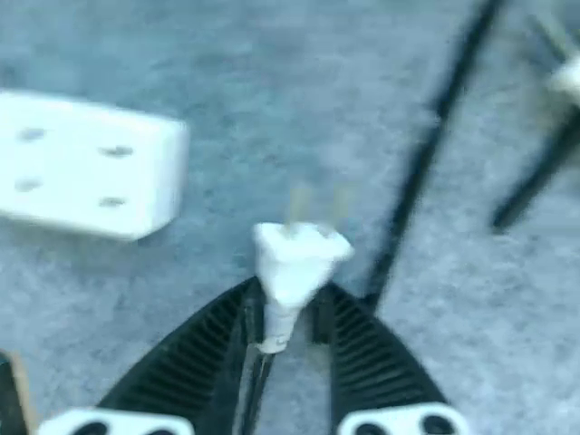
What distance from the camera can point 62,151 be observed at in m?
0.094

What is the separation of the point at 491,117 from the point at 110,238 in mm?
101

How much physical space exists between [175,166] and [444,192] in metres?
0.066

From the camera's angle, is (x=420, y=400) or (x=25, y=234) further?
(x=25, y=234)

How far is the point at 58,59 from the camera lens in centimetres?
10.0

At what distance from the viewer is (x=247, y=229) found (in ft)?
0.353

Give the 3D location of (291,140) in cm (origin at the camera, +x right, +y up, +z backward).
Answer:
(-0.2, 1.9, -10.0)

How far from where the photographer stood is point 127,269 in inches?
4.48

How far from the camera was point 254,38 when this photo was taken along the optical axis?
0.095 metres

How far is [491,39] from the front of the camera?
9.0cm

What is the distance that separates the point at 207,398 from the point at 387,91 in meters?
0.078

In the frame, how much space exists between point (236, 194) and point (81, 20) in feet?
0.180

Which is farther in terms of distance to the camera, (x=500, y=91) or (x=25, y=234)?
(x=25, y=234)

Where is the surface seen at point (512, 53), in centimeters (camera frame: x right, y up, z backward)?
(4.7, 3.6, -9.1)

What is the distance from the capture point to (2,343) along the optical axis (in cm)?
12.3

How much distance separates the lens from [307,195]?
0.104m

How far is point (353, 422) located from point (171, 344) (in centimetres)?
4.4

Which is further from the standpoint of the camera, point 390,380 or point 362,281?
point 362,281

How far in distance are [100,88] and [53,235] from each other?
1.68 inches

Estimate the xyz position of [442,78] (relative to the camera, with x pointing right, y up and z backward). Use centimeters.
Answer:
(3.2, 3.2, -9.3)

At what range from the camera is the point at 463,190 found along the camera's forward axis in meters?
0.100
